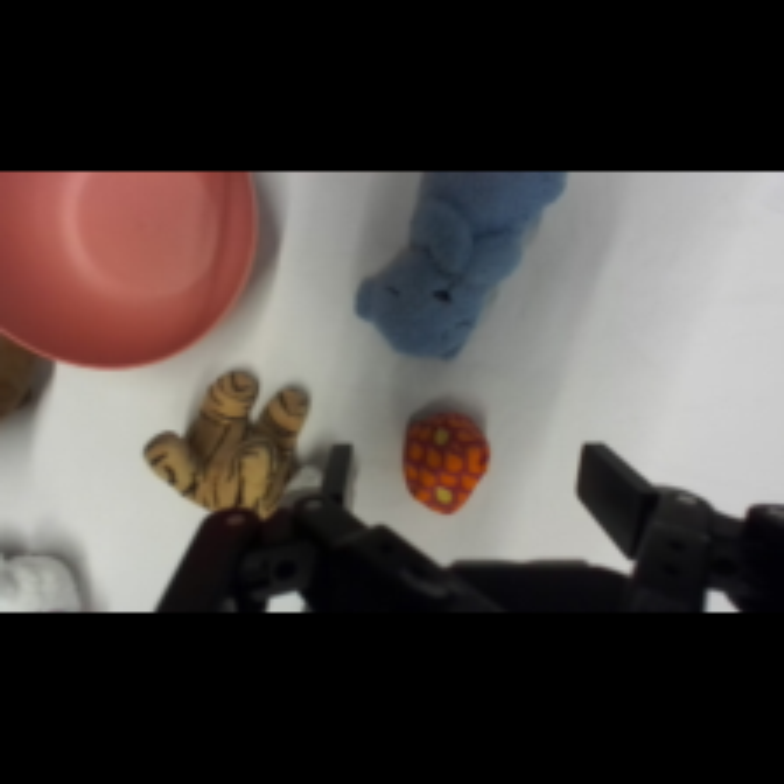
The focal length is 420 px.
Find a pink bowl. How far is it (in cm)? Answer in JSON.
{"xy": [99, 267], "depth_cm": 28.9}
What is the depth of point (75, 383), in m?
0.309
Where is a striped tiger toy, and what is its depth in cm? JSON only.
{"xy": [225, 460], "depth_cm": 26.7}
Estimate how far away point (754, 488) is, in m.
0.350
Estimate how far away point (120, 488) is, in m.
0.329
